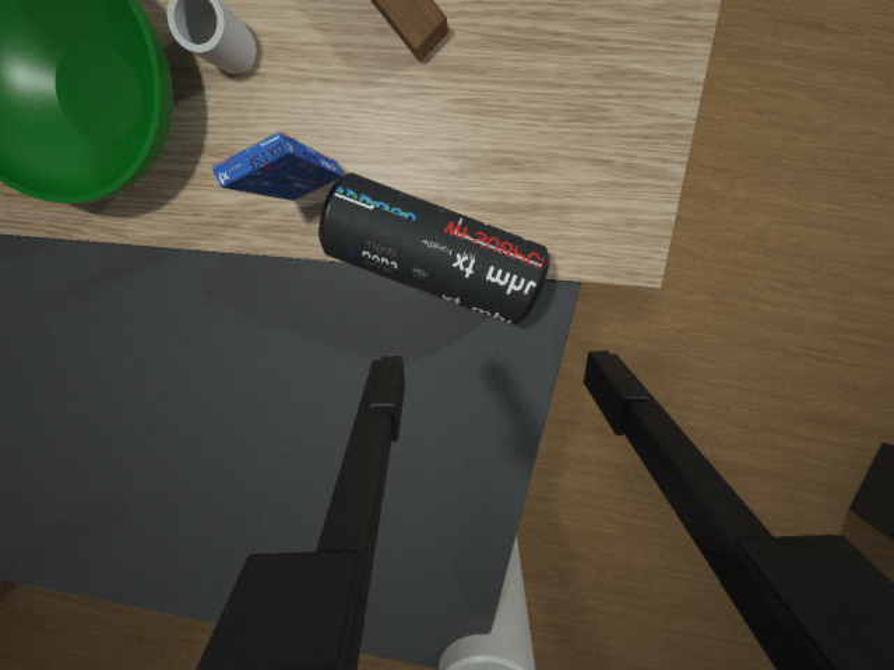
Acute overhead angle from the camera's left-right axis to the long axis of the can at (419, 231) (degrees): 20
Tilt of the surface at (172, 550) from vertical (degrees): 90
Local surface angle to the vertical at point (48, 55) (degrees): 67
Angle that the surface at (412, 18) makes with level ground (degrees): 0
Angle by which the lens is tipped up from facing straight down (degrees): 15
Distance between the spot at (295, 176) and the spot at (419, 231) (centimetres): 8
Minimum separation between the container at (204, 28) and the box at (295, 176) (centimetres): 7
